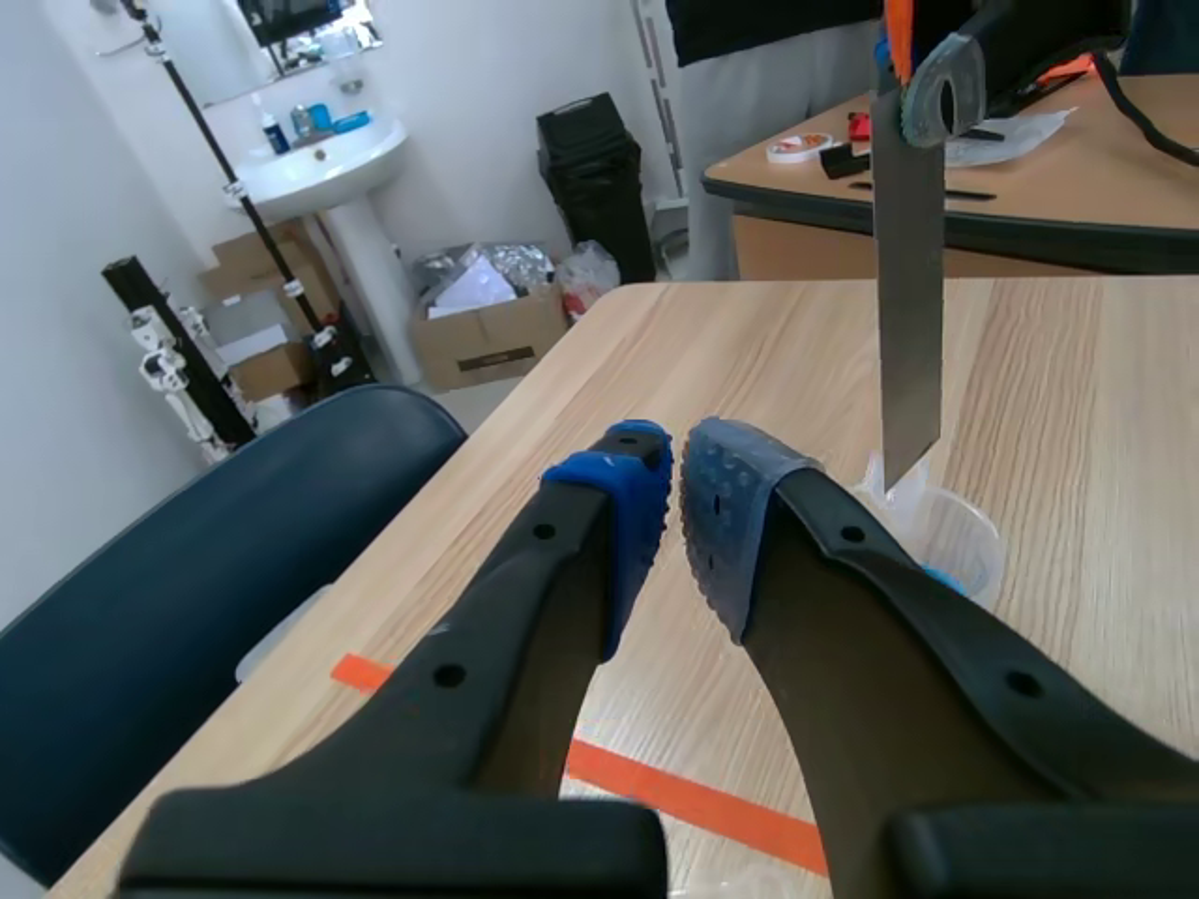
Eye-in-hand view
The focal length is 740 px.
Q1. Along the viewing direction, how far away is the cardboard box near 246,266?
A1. 238.1 cm

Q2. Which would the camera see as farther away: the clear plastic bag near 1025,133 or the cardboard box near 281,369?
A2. the cardboard box

